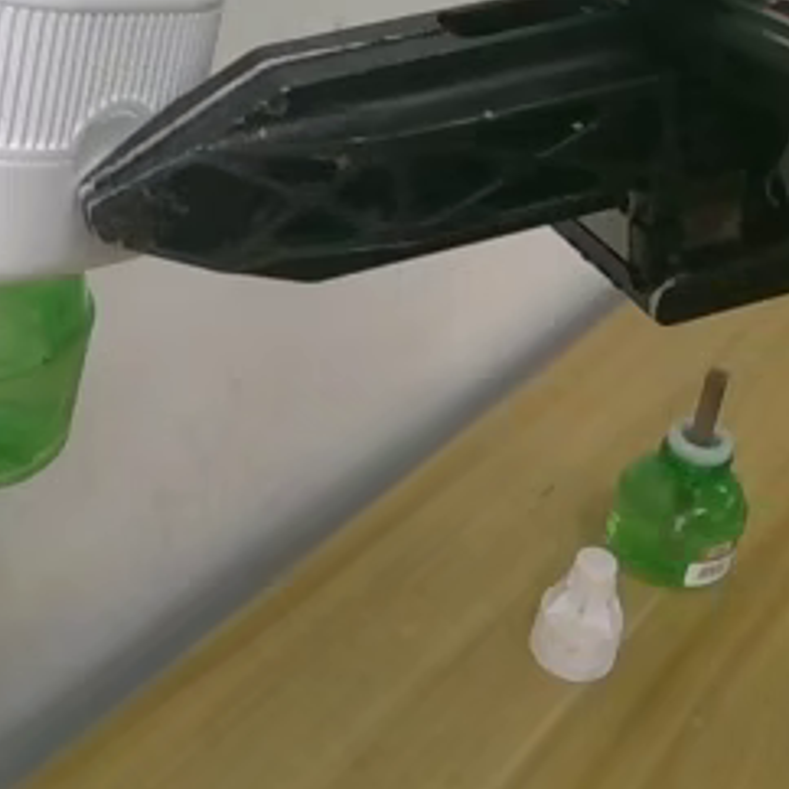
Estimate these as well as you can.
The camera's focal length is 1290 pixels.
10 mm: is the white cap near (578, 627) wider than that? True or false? true
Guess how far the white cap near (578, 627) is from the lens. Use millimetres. Roughly 381 mm from the viewpoint.
